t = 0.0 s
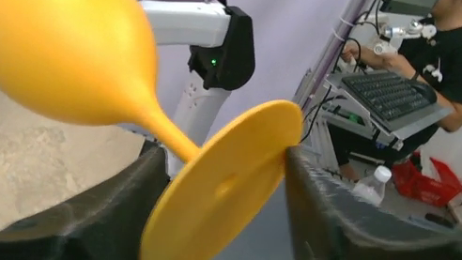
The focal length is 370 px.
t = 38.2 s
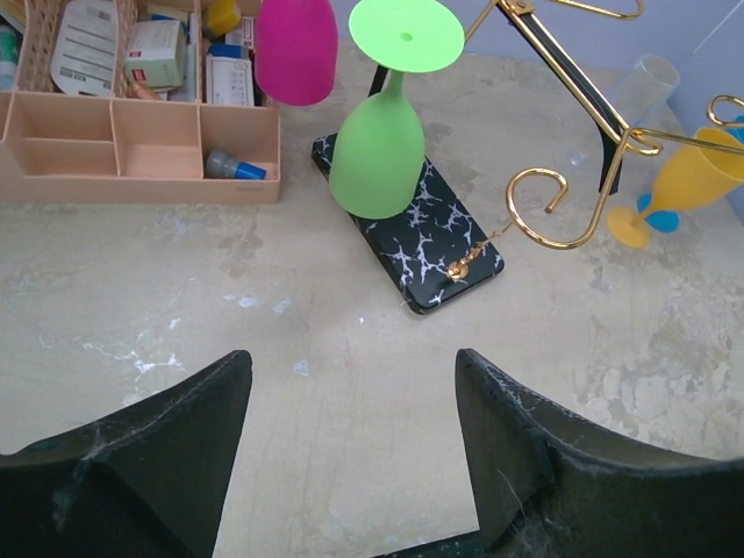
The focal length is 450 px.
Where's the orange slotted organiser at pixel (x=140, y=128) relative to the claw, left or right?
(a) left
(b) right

a

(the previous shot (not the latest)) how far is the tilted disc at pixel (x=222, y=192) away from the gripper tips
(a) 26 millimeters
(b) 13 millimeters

a

